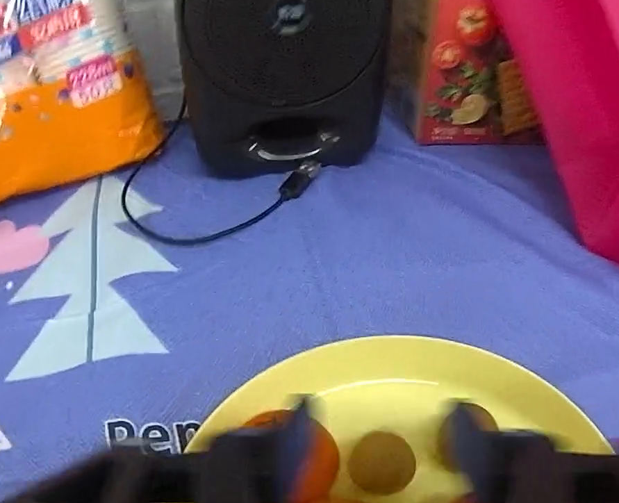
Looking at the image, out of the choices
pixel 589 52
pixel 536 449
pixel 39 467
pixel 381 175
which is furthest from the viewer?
pixel 381 175

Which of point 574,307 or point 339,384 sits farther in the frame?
point 574,307

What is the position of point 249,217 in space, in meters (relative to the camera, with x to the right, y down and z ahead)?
(-0.035, -0.020, 0.303)

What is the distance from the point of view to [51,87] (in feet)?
0.94

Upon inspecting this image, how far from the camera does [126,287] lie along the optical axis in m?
0.26

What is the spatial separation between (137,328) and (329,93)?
0.17m

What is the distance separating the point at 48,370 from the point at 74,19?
207 millimetres

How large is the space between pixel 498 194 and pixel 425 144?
0.07 meters

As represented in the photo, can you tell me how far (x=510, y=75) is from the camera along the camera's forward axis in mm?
329

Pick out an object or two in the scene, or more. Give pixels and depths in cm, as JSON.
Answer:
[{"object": "small brown fruit", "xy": [382, 463], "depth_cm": 19.0}, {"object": "red carton", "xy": [465, 60], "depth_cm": 32.1}, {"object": "yellow plate", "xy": [417, 374], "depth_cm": 22.0}]

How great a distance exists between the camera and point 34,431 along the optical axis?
0.20 metres

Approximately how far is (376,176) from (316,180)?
0.131 ft

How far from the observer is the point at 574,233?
0.29 meters

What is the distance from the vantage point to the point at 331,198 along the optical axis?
0.32m

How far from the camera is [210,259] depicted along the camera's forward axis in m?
0.28

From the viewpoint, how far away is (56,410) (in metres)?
0.21

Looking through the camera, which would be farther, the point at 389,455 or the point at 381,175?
the point at 381,175

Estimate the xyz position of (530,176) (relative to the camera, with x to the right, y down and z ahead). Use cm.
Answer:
(15.3, -5.4, 33.6)
